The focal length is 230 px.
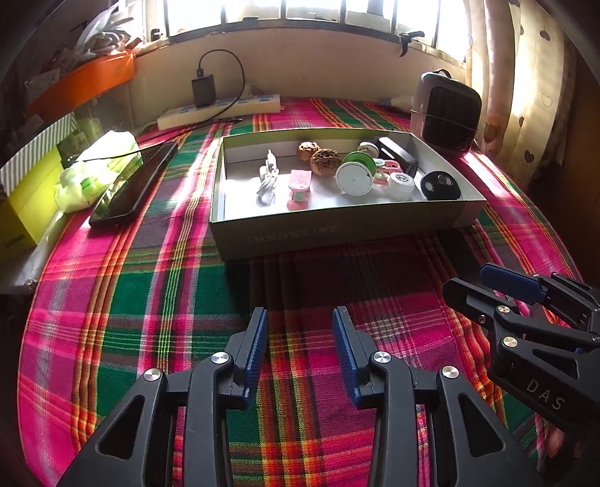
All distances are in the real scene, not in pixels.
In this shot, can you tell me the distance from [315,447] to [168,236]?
0.612 ft

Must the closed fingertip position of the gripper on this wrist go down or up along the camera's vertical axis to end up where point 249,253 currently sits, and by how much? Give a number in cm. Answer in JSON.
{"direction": "up", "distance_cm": 3.5}

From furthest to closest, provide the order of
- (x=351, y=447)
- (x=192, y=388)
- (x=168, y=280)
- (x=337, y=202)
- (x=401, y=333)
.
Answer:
(x=337, y=202)
(x=168, y=280)
(x=401, y=333)
(x=351, y=447)
(x=192, y=388)

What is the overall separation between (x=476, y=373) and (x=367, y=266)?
0.113 m

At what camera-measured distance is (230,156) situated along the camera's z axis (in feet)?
0.778

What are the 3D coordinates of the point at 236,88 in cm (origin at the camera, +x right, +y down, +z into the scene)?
(-15.3, -39.9, 43.5)

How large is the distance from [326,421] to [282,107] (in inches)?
19.79

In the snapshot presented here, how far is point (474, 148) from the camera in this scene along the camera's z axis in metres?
0.377

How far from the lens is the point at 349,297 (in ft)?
0.472

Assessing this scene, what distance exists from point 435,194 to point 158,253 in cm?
26.1

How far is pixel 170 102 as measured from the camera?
41.6 centimetres

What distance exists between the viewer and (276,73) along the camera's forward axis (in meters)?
0.427

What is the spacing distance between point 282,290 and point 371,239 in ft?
0.255

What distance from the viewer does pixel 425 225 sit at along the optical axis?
170 mm

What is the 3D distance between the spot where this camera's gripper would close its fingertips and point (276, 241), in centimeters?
5.0

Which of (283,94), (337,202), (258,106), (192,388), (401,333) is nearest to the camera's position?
(192,388)

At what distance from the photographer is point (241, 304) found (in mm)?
140

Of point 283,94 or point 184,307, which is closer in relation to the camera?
point 184,307

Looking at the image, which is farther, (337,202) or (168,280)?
(337,202)

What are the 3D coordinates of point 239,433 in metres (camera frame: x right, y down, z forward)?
(-0.031, 0.093, 0.090)

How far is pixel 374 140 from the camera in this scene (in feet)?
0.830

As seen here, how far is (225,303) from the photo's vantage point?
0.457ft

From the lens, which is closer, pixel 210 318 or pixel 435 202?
pixel 210 318

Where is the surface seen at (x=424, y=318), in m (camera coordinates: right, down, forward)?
(0.083, 0.043, 0.133)

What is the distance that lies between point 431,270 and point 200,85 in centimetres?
48.3

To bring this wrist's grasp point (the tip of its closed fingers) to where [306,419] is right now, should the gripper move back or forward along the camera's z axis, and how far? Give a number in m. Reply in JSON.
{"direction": "back", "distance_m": 0.034}

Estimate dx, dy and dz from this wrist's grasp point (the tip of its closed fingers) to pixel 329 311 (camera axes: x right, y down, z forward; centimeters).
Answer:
(1.8, 0.0, 0.7)
